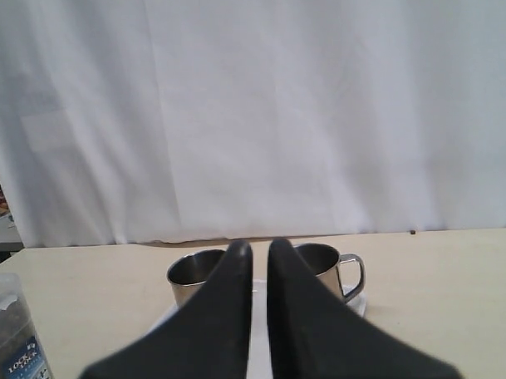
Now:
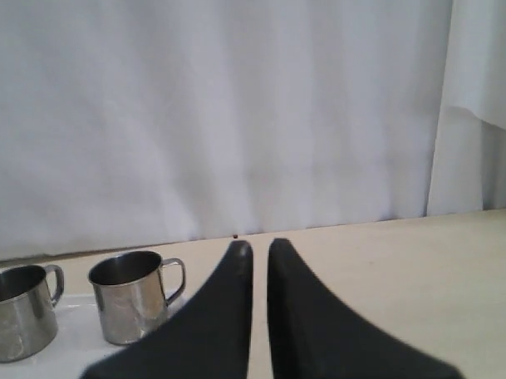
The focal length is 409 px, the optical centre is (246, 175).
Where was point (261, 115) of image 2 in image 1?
[446, 96]
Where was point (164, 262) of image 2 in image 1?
[341, 257]
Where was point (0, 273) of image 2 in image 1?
[193, 254]
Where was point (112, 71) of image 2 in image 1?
[284, 63]
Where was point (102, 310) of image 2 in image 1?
hidden
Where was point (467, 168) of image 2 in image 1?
out of view
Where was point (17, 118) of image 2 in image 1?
[201, 114]
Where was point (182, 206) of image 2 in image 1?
[352, 197]
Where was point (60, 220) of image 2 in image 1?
[236, 207]
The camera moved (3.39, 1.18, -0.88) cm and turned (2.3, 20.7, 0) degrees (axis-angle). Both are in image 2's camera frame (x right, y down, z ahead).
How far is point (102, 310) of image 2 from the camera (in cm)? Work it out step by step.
Match in image 1: hidden, so can't triangulate
Estimated depth: about 46.4 cm
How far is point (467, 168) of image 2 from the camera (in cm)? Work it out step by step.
Match in image 1: out of view, so can't triangulate
Estimated depth: about 71.4 cm
